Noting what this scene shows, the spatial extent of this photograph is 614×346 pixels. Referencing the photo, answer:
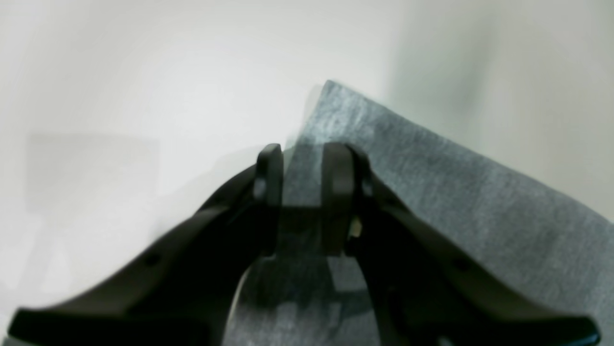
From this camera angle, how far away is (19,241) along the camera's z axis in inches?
4.23

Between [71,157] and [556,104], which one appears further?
[556,104]

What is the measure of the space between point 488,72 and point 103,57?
199 millimetres

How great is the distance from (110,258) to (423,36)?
0.191 metres

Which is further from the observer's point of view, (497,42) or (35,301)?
(497,42)

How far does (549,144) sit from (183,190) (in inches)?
8.28

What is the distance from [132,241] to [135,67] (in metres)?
0.078

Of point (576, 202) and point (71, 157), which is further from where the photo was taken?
point (576, 202)

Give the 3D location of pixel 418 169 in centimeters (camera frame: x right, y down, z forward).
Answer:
(5.7, -0.3, 14.0)

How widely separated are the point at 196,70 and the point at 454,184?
146 millimetres

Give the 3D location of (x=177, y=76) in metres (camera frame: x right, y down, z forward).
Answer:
(-0.062, -0.046, 0.120)

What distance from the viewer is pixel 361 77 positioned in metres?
0.136

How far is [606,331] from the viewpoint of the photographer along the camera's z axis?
0.166m

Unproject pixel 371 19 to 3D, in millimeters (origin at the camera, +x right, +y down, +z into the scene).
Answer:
(32, -83, 138)

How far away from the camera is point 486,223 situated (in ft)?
0.487

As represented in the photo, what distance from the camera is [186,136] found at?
0.120m

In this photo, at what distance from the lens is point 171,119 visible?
0.392 feet

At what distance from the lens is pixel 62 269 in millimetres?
110

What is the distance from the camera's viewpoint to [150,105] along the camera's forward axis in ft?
0.387

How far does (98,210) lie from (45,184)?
0.078 feet

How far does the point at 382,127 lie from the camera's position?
0.451 feet
